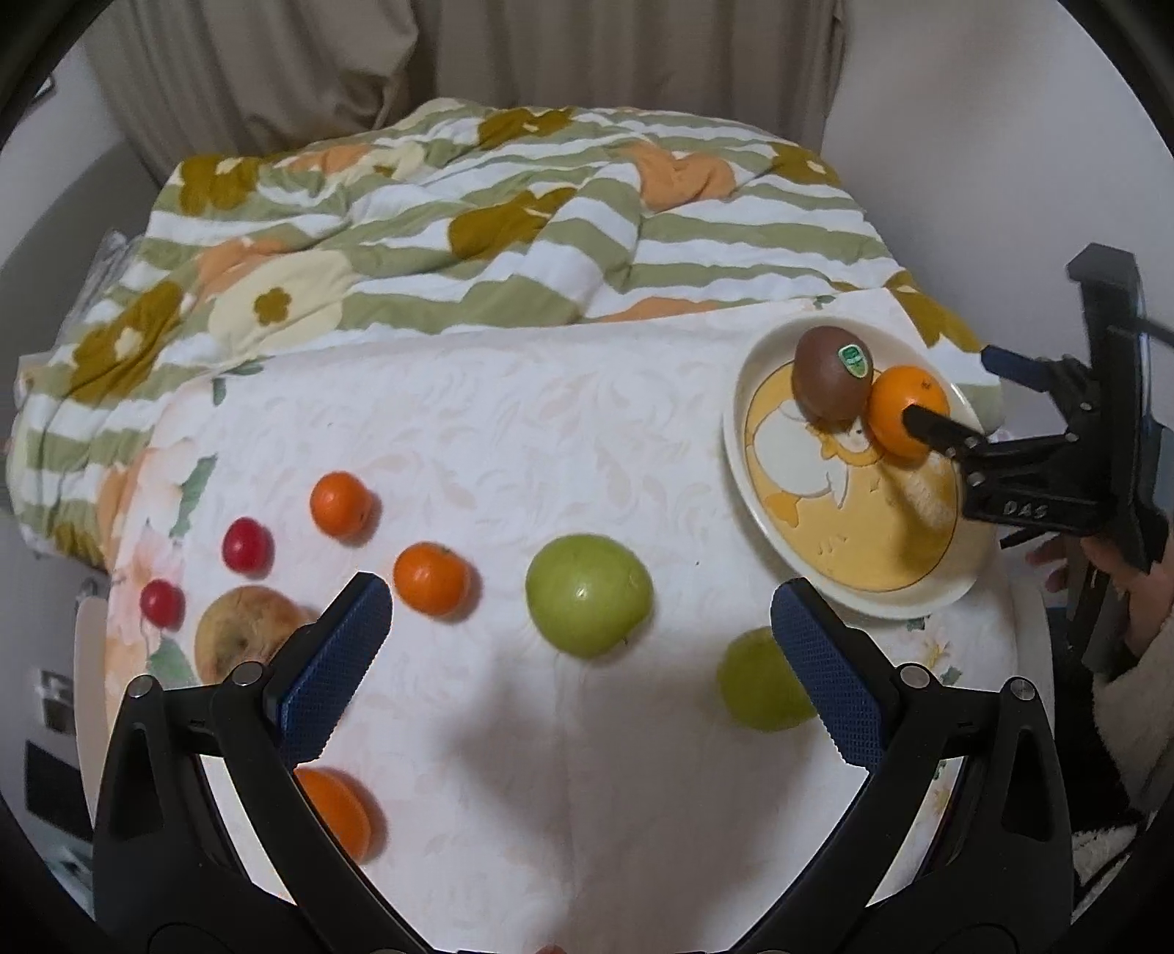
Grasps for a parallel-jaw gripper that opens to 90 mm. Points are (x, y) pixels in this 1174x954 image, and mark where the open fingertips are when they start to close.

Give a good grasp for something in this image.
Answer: [[506, 601], [669, 594]]

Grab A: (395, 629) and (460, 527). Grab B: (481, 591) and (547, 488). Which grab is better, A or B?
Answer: A

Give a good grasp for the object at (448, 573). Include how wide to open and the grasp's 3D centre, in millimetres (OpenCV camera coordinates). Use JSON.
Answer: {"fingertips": [[410, 631], [470, 541]], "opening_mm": 55, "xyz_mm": [-71, 67, 206]}

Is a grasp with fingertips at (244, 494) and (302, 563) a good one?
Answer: No

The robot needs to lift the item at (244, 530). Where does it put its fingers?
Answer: [[244, 506], [261, 600]]

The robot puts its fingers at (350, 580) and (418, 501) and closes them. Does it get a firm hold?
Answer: No

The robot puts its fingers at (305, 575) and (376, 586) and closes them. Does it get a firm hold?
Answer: No

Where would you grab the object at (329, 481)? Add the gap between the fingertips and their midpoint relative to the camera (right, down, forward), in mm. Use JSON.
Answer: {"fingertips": [[321, 555], [380, 475]], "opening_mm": 57, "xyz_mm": [-129, 36, 223]}

